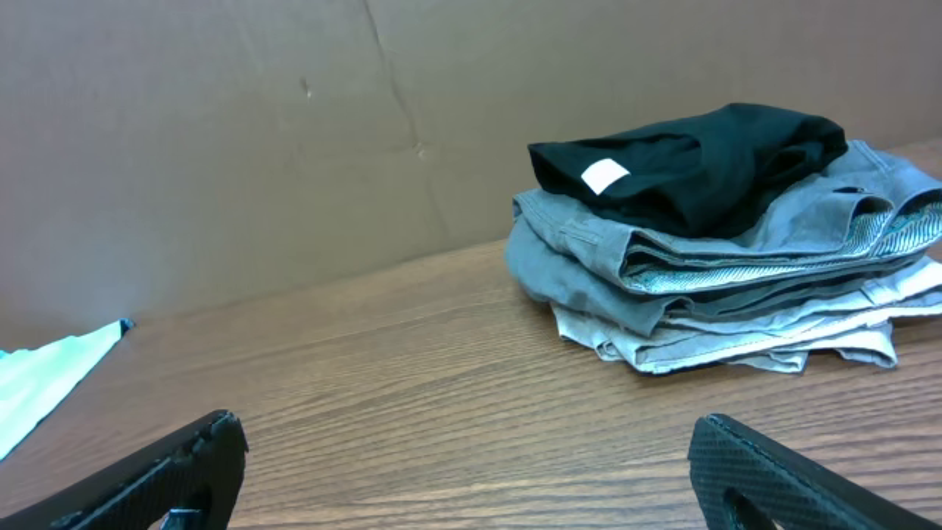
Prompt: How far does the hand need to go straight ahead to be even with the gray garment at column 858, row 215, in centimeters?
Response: 21.2

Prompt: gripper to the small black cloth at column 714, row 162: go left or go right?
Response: right

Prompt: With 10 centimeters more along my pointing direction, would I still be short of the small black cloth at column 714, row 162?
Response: yep

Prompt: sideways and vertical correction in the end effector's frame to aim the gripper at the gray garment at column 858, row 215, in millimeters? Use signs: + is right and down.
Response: (244, 25)

